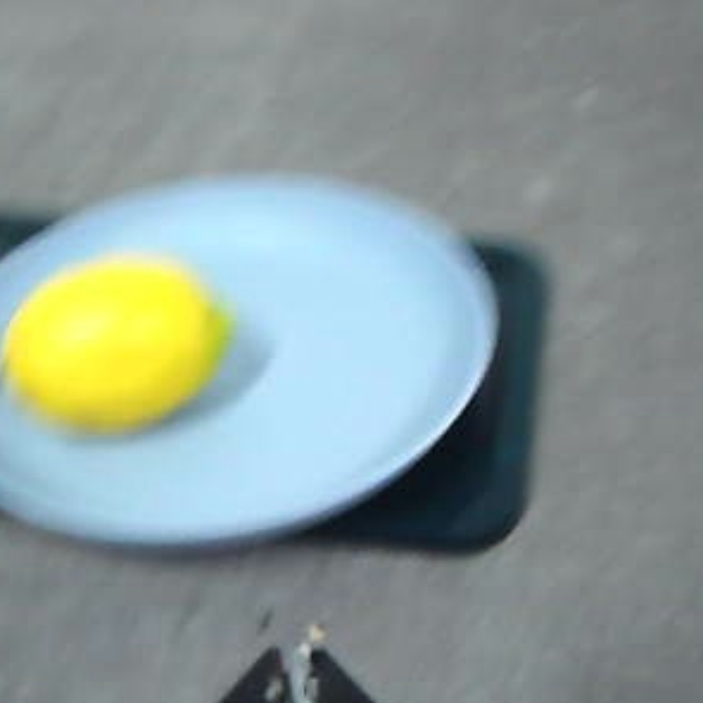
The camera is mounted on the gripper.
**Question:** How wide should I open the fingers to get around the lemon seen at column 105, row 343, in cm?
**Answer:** 7.2cm

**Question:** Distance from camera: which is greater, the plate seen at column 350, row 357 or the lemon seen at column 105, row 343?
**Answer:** the plate

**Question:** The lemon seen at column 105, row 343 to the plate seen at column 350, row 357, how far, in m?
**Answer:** 0.098m

